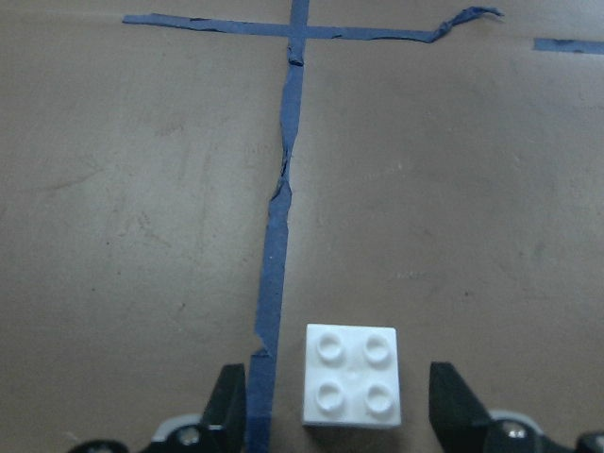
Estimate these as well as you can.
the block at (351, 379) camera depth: 14.5 centimetres
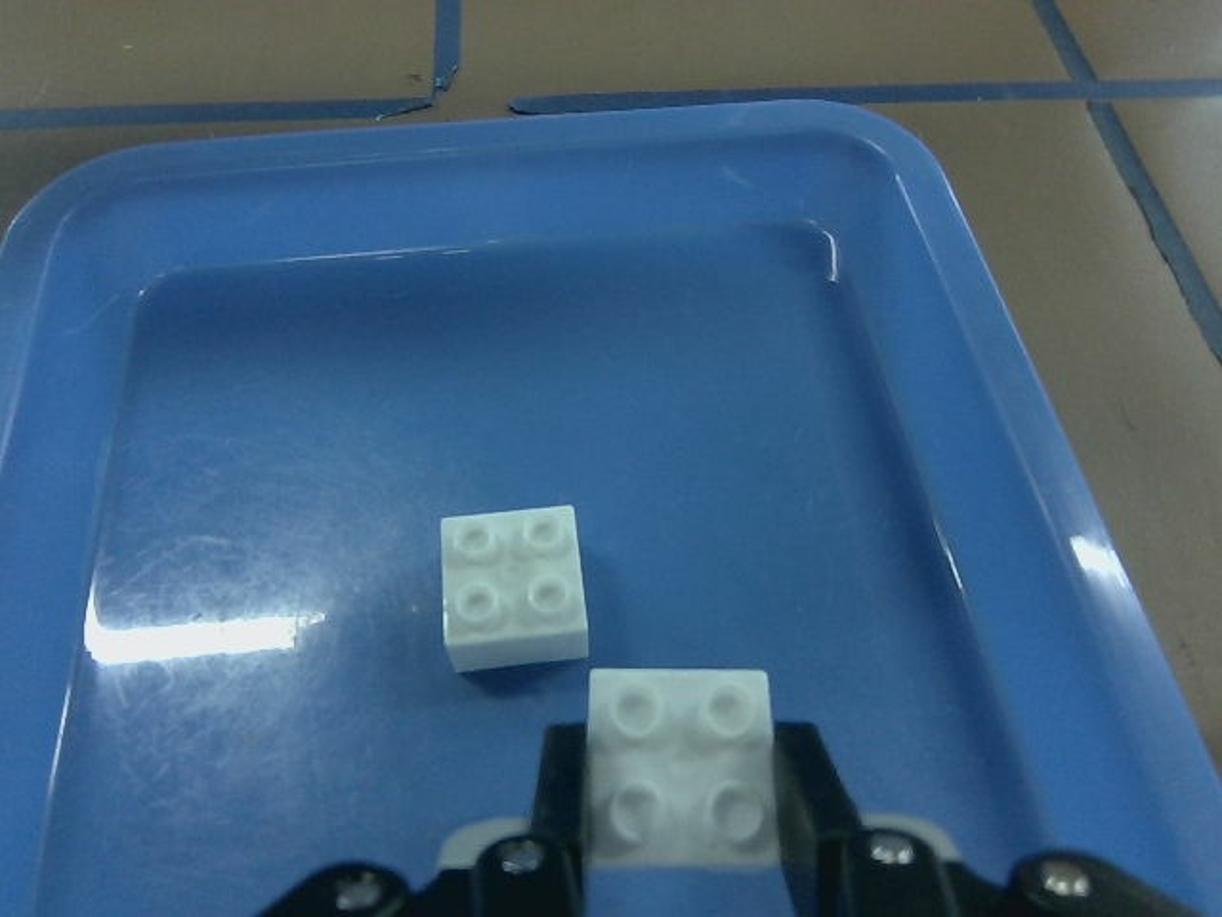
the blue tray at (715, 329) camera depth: 26.9 centimetres
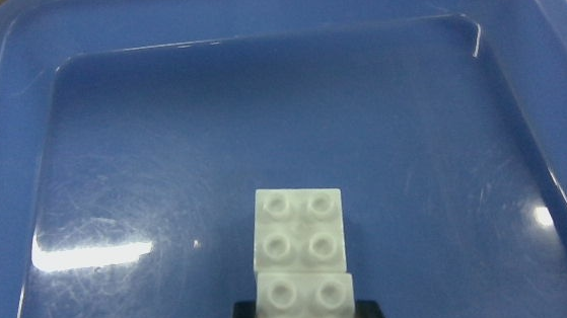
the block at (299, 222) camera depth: 17.1 centimetres
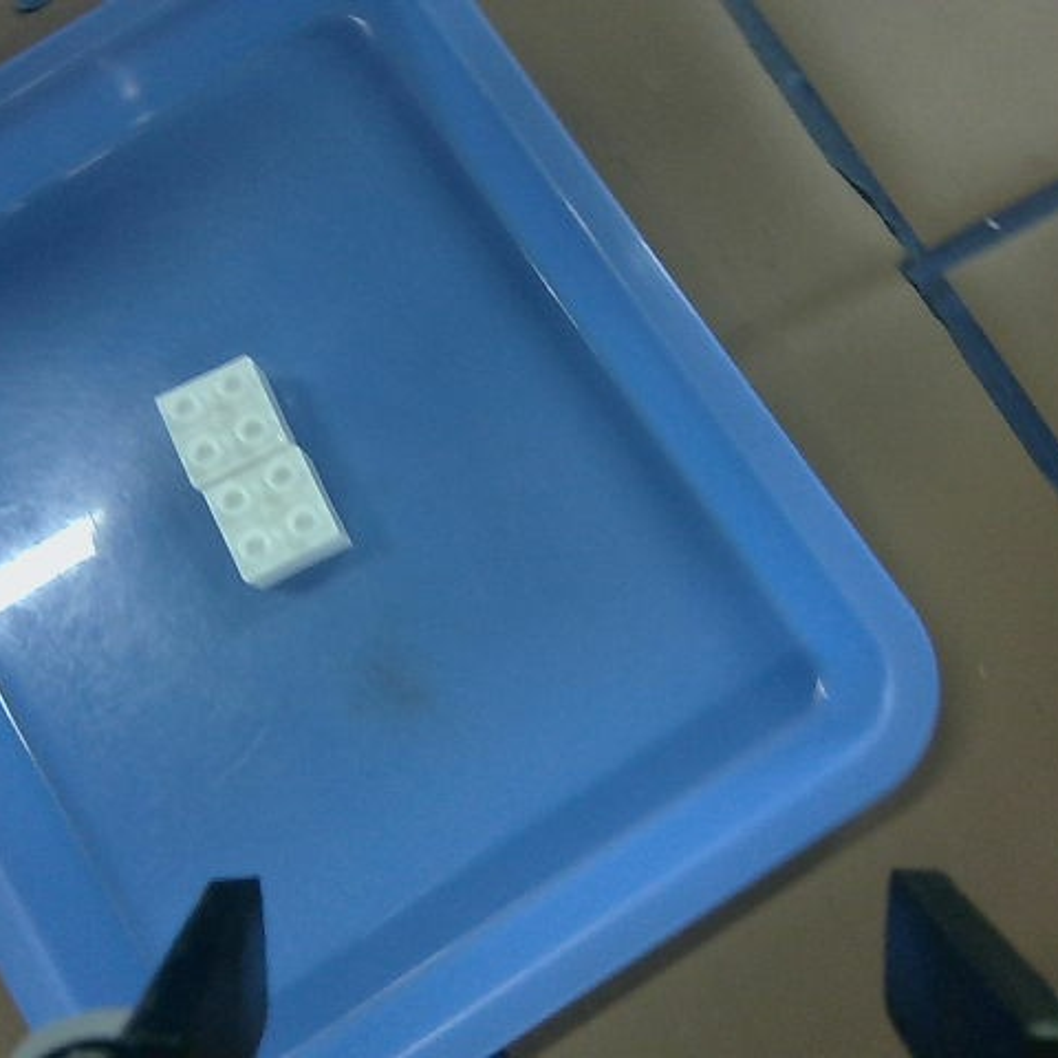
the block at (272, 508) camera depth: 30.7 centimetres
